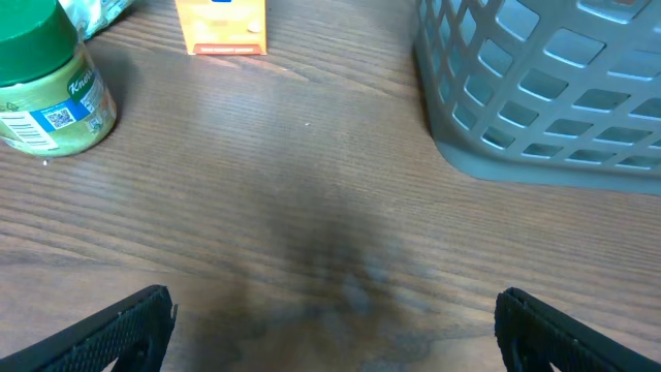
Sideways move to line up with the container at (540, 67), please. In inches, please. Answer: Right by 4 in.
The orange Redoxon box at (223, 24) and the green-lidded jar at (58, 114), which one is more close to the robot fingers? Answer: The green-lidded jar.
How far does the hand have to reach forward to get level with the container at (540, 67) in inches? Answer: 4 in.
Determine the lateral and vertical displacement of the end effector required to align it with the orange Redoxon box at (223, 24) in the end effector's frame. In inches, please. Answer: Left by 3 in, then up by 3 in.
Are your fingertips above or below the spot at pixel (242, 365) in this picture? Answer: Above.
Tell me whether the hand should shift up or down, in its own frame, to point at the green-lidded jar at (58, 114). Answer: Up.
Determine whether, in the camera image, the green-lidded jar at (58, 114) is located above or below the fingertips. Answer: Above.
